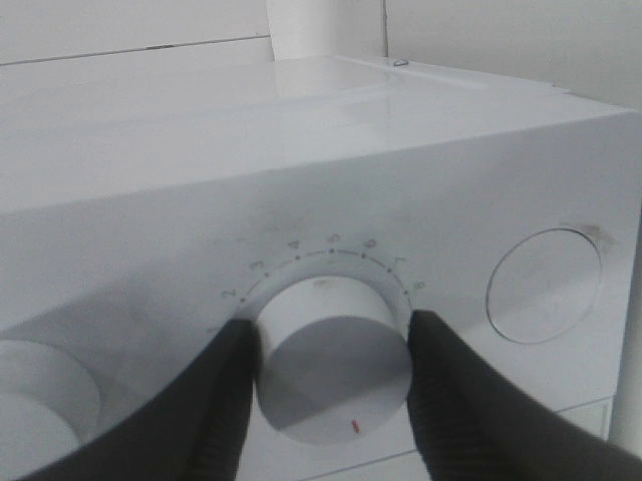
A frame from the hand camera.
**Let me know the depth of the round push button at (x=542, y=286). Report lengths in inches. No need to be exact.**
5

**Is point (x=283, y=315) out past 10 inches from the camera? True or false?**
False

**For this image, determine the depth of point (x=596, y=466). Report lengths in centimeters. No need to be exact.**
6

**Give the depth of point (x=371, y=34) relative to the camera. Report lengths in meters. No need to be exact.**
0.38

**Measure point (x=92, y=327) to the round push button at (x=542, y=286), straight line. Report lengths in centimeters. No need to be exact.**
11

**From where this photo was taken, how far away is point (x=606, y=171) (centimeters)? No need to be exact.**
13

